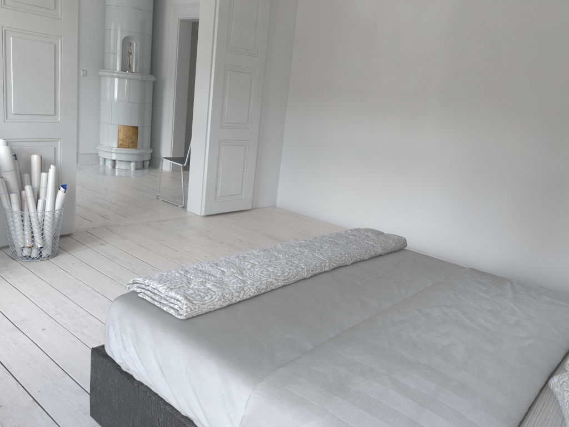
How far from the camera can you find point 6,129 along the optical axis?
330 cm

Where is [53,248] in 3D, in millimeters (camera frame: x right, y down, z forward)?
(-1666, 262, 3547)

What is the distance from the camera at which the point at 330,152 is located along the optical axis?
205 inches

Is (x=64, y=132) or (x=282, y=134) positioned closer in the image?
(x=64, y=132)

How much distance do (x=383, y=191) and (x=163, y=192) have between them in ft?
8.58

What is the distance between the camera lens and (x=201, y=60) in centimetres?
470

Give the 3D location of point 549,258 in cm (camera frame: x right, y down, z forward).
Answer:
(210, 37, 390)

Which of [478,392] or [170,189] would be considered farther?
[170,189]

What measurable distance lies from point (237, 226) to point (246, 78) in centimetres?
147

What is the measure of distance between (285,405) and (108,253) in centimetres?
274

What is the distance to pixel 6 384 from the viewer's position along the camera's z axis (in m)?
1.99

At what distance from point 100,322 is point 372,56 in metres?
3.52

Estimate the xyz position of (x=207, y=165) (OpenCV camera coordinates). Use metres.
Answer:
(-0.75, -0.45, 4.78)

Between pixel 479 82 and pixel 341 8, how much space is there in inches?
64.5

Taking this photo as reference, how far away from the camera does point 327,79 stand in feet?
16.8

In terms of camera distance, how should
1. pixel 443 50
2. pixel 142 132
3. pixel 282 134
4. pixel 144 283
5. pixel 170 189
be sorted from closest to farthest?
pixel 144 283
pixel 443 50
pixel 282 134
pixel 170 189
pixel 142 132

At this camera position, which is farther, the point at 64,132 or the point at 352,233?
the point at 64,132

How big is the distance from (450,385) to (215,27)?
13.2 feet

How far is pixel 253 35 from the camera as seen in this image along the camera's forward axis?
4.83m

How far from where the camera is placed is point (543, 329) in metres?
1.62

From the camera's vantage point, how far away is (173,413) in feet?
4.73

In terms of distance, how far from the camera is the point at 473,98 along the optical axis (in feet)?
13.7

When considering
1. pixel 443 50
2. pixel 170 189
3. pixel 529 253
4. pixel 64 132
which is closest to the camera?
pixel 64 132
